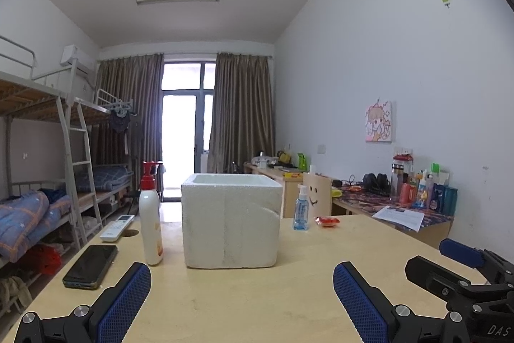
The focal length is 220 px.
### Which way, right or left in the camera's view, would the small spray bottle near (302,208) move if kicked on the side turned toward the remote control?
right

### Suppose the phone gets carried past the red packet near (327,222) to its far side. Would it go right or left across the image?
right

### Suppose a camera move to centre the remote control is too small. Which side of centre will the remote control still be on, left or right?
left

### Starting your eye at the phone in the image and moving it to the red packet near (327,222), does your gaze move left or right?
right

